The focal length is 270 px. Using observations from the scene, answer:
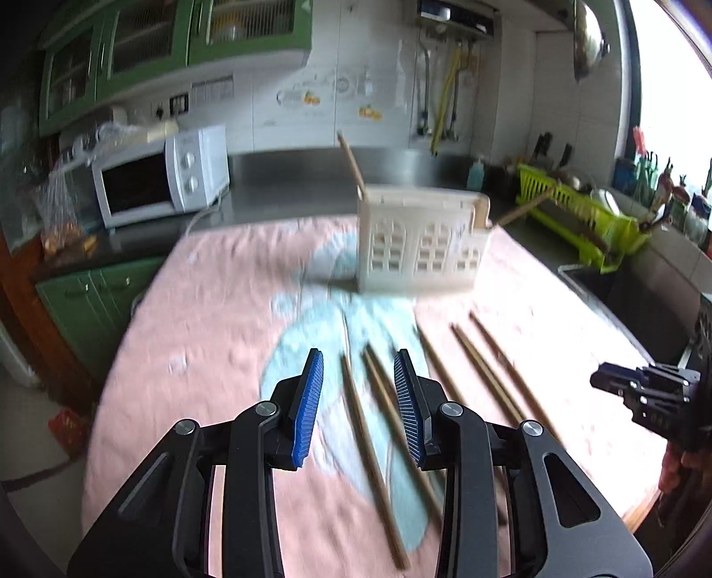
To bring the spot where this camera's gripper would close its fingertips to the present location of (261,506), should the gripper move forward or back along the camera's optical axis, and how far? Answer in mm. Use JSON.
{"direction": "back", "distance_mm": 89}

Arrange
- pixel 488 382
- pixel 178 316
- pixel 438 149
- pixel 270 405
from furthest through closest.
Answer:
1. pixel 438 149
2. pixel 178 316
3. pixel 488 382
4. pixel 270 405

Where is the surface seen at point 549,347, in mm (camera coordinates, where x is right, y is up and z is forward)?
(273, -86, 316)

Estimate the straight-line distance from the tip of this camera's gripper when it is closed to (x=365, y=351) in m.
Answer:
0.184

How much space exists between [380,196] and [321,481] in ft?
1.129

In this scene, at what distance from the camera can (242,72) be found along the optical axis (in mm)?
737

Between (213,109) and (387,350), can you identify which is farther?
(213,109)

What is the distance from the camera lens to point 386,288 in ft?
1.268

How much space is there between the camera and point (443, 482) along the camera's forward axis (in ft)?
0.613

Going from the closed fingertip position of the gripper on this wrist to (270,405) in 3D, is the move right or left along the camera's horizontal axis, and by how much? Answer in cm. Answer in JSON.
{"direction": "left", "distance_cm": 2.7}

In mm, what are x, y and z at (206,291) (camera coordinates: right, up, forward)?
(-236, -7, 381)

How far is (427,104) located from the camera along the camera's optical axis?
3.158ft

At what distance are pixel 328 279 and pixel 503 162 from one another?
1.083 metres

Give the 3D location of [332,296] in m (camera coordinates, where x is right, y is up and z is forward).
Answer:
(-0.037, -0.012, 0.392)

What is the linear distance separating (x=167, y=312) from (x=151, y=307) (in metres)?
0.043

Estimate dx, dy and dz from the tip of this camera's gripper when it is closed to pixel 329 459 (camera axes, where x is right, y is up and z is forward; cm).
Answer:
(-2.5, -11.6, 7.6)

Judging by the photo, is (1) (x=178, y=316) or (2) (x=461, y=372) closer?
(2) (x=461, y=372)

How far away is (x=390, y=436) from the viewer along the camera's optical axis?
22.8 centimetres

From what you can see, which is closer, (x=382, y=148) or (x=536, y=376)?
(x=536, y=376)

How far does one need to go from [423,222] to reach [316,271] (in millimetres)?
195

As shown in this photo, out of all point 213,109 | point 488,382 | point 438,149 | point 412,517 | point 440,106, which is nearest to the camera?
point 412,517

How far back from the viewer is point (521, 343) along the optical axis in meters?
0.325

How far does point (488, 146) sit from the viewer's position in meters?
0.998

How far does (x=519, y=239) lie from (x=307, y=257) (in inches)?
22.30

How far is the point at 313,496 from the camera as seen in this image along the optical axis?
0.575ft

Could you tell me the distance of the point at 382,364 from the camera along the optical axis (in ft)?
0.969

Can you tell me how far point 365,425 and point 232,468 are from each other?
207mm
